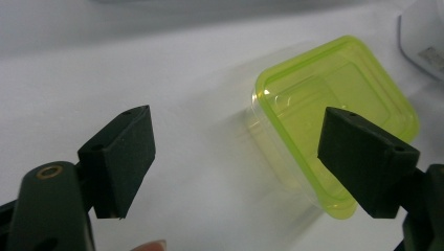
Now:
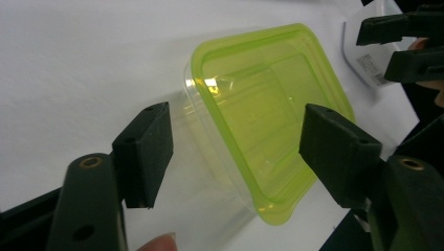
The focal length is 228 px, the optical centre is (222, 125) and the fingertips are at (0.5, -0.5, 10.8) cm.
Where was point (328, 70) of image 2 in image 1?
[382, 75]
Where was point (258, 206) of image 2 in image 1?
[323, 203]
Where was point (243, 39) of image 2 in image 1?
[297, 61]
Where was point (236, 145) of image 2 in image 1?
[300, 152]
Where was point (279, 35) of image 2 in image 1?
[329, 50]
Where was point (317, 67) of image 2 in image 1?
[371, 73]
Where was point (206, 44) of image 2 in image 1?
[267, 71]
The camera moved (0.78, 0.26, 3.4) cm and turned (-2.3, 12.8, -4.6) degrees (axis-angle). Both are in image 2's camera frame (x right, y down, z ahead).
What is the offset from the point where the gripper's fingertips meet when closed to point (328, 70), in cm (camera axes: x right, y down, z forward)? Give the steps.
Match in image 1: (382, 75)
Lens distortion: small, but the parallax is too slight for a reliable depth
Depth by eye ~ 20.8 cm
Right of the camera ~ 9.8 cm
Down from the camera ~ -5.1 cm
Offset = (right, down, depth) - fingertips = (9.8, -5.1, 20.8) - (0.5, -0.5, 10.8) = (9.3, -4.6, 10.0) cm
Between the fingers? no
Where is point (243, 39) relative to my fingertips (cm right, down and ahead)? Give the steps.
Match in image 1: (297, 61)
Lens distortion: small
With the camera's turn undone = (297, 61) rotated by (2.3, -12.8, 4.6) degrees = (249, 58)
Parallax in y = 58 - 39 = 19 px
Pixels from centre = 58 - 125 = -67 px
Depth = (focal length * move down - pixels from centre * move ahead) / parallax = (228 * 0.26 - (-67) * 3.4) / 19 = (59.28 - (-227.8)) / 19 = 287.08 / 19 = 15.1 cm
Right of the camera = (x - centre x) * depth / focal length = (243 - 222) * 15.1 / 228 = 1.4 cm
Down from the camera = (y - centre y) * depth / focal length = (39 - 125) * 15.1 / 228 = -5.7 cm
Offset = (right, down, depth) - fingertips = (1.4, -5.7, 15.1) - (0.5, -0.5, 10.8) = (0.9, -5.2, 4.3) cm
Between the fingers? no
